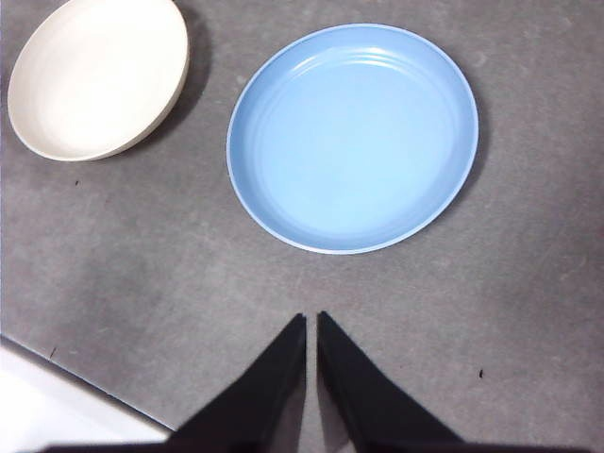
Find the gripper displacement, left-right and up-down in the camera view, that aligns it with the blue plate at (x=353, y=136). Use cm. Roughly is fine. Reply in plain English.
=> The in-plane displacement between the gripper axis and the blue plate at (x=353, y=136) amounts to 4 cm right and 1 cm up.
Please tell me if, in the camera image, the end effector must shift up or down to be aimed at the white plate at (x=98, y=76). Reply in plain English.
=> From the wrist cam's viewpoint, getting the tool on the white plate at (x=98, y=76) means going up.
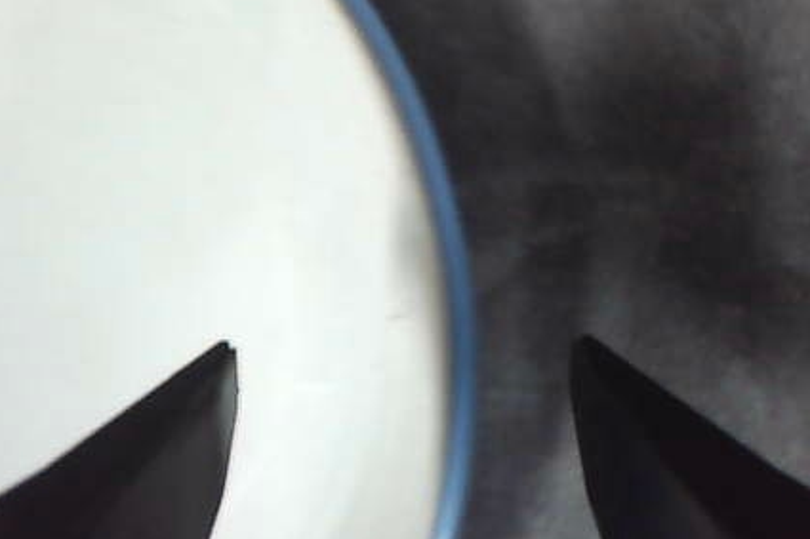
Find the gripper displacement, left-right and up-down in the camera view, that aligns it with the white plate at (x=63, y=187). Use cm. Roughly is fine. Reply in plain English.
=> The in-plane displacement between the gripper axis and the white plate at (x=63, y=187) amounts to 7 cm left and 0 cm up.
